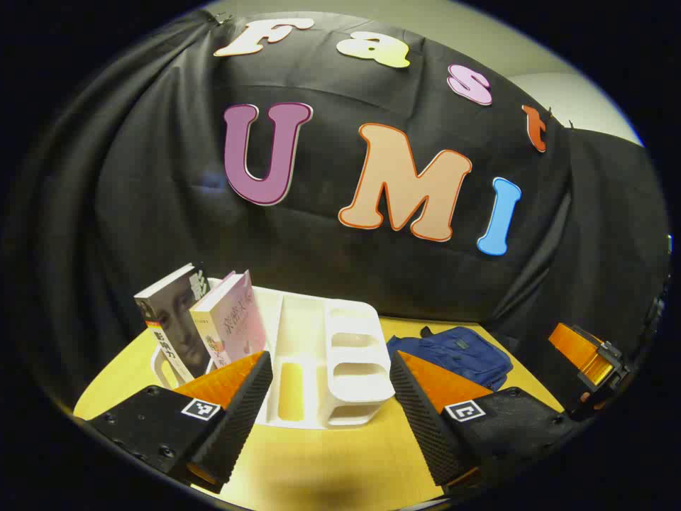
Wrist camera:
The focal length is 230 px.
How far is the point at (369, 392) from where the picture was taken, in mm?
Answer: 232 mm
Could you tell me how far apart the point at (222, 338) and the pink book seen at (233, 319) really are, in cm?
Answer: 4.5 cm
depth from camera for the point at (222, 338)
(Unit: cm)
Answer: 23.5 cm
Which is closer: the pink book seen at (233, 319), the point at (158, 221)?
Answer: The pink book seen at (233, 319)
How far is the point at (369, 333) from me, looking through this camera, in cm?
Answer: 35.1 cm
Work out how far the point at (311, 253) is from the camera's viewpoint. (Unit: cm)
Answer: 59.9 cm
